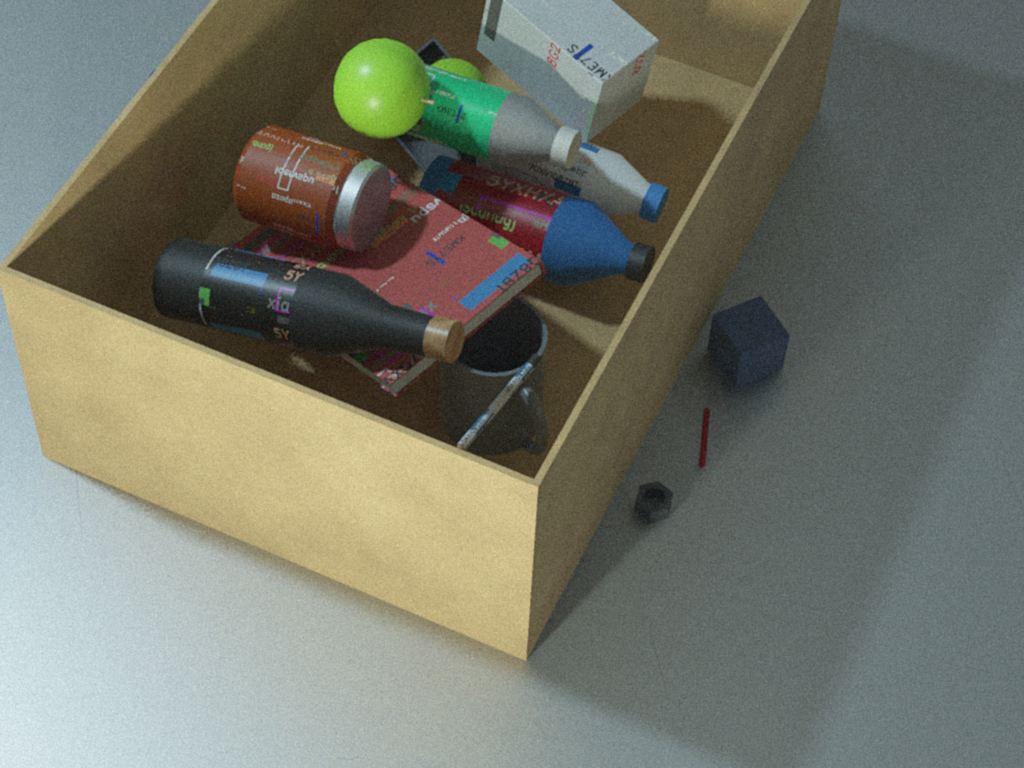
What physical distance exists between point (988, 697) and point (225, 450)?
564 millimetres

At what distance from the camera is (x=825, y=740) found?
5.045 ft

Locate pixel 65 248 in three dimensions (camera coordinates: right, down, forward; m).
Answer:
(-0.315, -0.095, 1.559)

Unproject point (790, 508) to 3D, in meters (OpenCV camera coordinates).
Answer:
(0.208, 0.093, 1.653)

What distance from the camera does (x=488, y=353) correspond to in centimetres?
169.2

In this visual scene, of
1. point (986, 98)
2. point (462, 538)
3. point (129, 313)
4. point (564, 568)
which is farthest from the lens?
point (986, 98)

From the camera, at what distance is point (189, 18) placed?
1.943 meters

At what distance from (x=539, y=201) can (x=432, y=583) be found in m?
0.335

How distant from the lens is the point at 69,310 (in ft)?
4.867

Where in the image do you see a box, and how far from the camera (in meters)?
(571,56), 1.693 meters

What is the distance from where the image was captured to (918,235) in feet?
5.961

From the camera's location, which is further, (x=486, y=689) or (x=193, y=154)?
(x=193, y=154)

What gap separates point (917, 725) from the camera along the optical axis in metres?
1.547

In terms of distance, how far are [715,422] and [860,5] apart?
1.598ft

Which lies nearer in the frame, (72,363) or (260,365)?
(72,363)

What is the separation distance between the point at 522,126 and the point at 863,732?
0.513 meters

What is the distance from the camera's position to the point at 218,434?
1.520 metres

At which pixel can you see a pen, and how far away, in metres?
[498, 402], 1.571 metres

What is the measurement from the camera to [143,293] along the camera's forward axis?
171.2 cm
